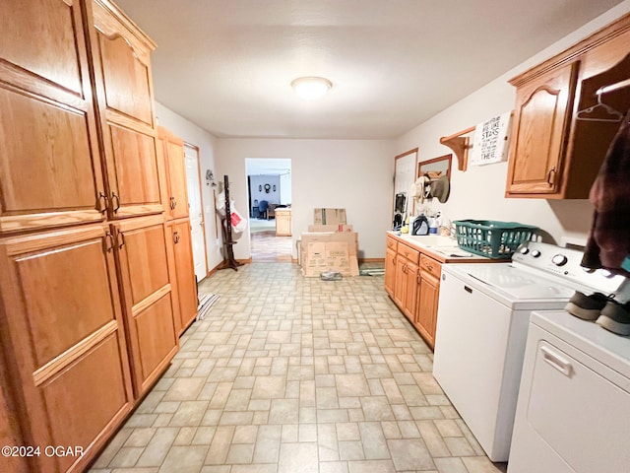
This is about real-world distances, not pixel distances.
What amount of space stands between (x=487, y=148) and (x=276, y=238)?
602cm

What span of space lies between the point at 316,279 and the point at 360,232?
1.49 meters

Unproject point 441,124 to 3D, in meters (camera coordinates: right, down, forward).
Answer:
(1.59, -1.40, 3.06)

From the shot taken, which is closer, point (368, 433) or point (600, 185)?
point (600, 185)

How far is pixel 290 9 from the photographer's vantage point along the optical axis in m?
1.36

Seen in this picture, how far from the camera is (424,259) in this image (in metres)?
2.24

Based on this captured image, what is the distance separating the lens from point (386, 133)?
426 centimetres

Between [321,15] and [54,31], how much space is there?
4.11 ft

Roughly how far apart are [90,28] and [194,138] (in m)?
2.71

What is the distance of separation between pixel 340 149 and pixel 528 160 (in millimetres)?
3480

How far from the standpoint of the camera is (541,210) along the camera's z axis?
5.82 feet

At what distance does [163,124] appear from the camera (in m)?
2.89

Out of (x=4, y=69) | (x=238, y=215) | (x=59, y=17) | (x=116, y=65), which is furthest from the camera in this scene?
(x=238, y=215)

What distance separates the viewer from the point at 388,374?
1930mm

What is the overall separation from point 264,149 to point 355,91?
259 cm

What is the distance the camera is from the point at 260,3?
1.32 meters

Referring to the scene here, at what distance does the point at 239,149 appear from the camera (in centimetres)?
466

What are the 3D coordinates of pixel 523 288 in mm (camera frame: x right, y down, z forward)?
(1121, 278, 1316)

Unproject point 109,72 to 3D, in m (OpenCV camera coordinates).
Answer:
(-1.09, -0.87, 1.29)

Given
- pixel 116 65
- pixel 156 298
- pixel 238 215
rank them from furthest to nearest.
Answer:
1. pixel 238 215
2. pixel 156 298
3. pixel 116 65

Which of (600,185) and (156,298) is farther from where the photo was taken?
(156,298)

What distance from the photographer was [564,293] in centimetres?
127

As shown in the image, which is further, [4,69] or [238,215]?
[238,215]
